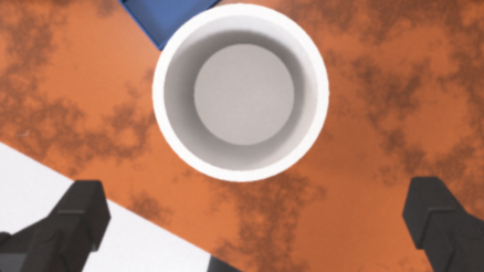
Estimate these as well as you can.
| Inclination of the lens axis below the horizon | 84 deg |
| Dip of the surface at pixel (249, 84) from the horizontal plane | 0 deg |
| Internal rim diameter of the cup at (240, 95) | 0.07 m |
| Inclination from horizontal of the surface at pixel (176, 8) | 0 deg |
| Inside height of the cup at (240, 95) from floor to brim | 0.10 m |
